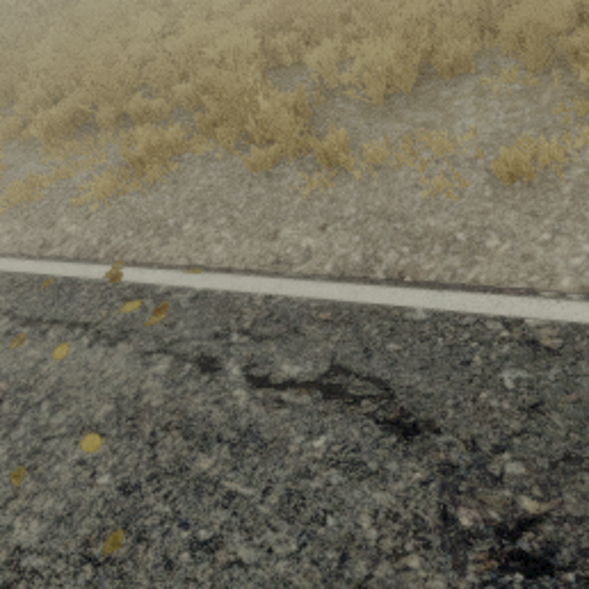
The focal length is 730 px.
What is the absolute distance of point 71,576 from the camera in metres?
3.75

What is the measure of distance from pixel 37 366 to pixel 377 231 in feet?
8.38

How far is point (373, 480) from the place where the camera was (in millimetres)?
3701

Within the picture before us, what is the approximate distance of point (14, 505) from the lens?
4177mm

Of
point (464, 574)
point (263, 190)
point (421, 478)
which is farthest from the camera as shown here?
point (263, 190)

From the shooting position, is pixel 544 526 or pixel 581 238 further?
pixel 581 238

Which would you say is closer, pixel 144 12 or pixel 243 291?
pixel 243 291

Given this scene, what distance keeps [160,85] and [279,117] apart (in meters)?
2.51

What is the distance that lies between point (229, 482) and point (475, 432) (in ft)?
4.00

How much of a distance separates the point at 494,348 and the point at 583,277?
2.65 feet

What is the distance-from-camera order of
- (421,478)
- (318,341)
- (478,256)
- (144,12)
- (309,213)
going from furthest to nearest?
(144,12)
(309,213)
(478,256)
(318,341)
(421,478)

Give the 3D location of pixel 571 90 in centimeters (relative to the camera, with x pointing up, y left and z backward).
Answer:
(169, -222, -595)

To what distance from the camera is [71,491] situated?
414cm

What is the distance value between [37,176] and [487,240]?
4.99m

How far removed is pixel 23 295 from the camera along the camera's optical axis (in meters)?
5.81

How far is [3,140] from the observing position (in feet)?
29.3

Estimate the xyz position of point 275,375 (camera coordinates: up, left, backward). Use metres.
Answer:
(-0.42, 0.13, -4.38)

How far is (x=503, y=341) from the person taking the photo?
13.5 feet

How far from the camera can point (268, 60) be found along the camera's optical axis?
839cm

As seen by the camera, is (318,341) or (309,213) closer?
(318,341)

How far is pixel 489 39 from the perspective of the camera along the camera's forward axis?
6.93 metres

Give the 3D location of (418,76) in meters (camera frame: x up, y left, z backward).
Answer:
(2.13, -1.19, -6.91)

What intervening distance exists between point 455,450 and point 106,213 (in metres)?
4.23
